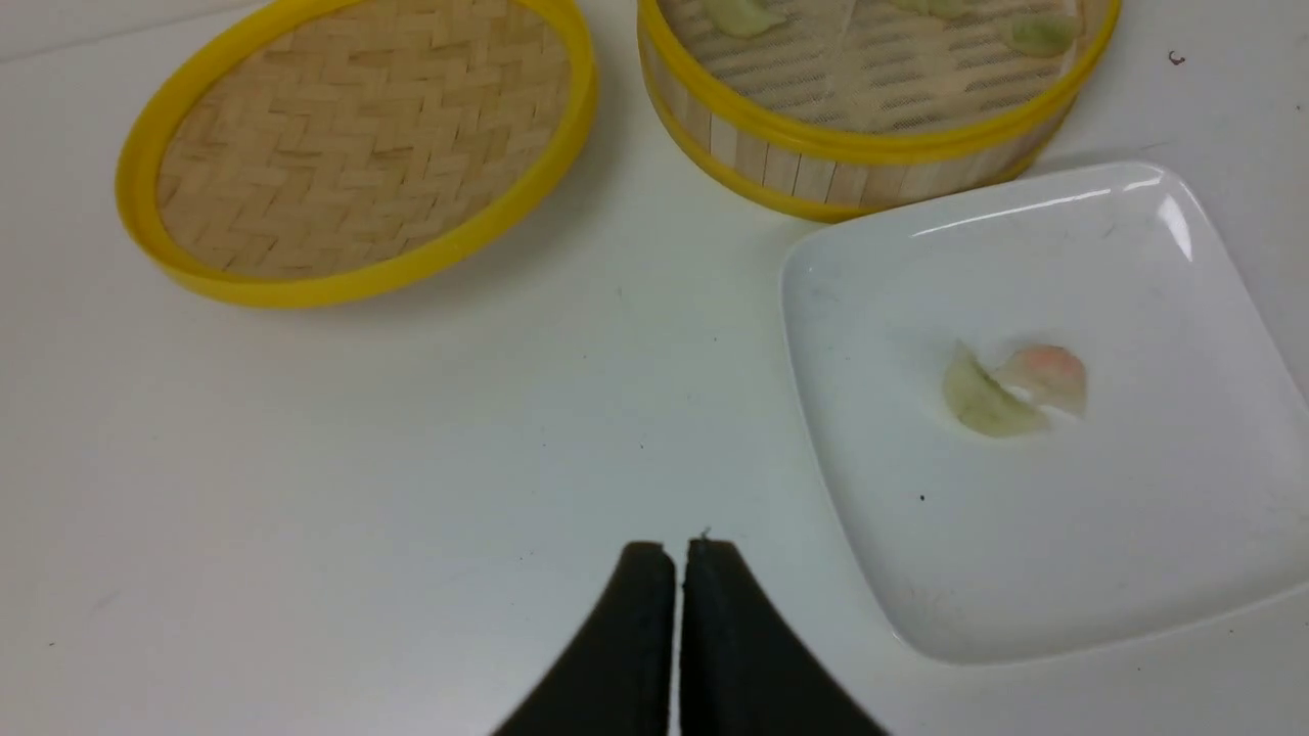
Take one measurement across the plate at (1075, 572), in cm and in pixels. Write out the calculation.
True size ≈ 23.6 cm
Opposite edges: (999, 186), (1113, 642)
Apparent size = √((1113 - 999)² + (642 - 186)²) = 470 px
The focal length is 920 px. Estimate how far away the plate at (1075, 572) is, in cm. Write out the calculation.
Depth = focal length × true size / apparent size = 920 × 23.6 / 470 = 46.2 cm
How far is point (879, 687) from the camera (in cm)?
41.9
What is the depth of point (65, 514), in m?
0.457
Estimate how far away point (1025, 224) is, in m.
0.500
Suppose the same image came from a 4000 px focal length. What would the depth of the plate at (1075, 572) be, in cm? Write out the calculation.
Depth = focal length × true size / apparent size = 4000 × 23.6 / 470 = 200.9 cm
